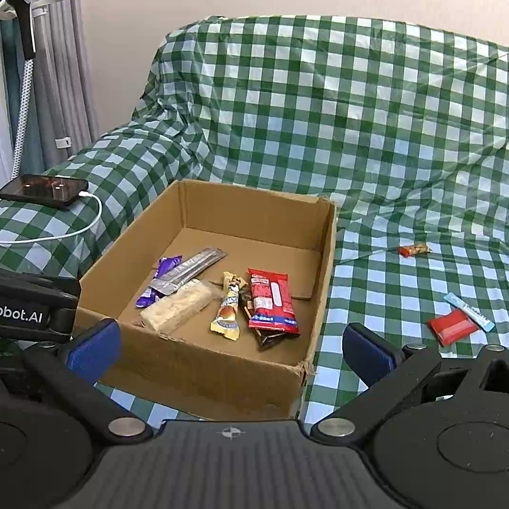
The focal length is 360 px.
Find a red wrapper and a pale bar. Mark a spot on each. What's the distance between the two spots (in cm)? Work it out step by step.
Red wrapper: pixel (451, 326), depth ≈ 46.0 cm
Pale bar: pixel (176, 310), depth ≈ 46.2 cm
Offset in the image plane ≈ 41.3 cm
Depth offset = 46.2 − 46.0 = 0.2 cm
Straight-line distance = √(offset in the image plane² + depth offset²) = √(41.3² + 0.2²) = 41.3 cm
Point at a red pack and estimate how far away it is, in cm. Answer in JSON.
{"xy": [271, 299], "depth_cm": 47.5}
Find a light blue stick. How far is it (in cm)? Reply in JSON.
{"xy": [468, 311], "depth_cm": 48.5}
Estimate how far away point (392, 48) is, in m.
0.660
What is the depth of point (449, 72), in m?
0.633
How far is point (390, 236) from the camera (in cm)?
67.4
